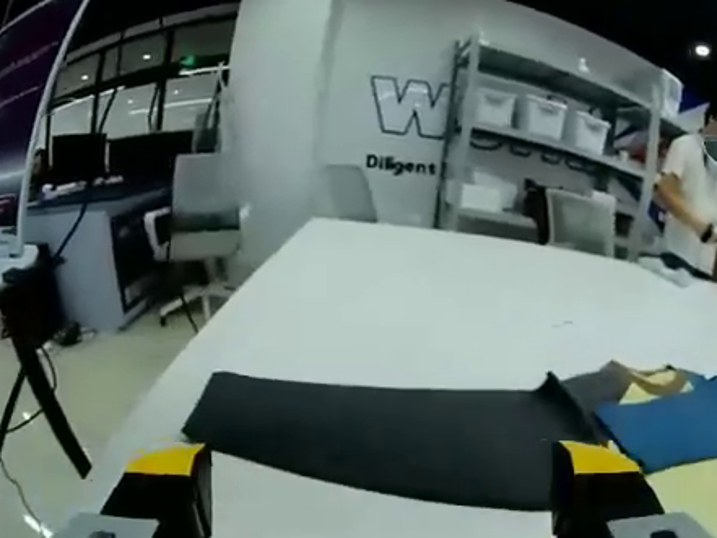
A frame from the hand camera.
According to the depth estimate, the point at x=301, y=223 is 7.6 ft from the camera.
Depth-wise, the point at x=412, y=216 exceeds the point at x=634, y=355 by 7.3 ft.
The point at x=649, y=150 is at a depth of 5.6 ft.
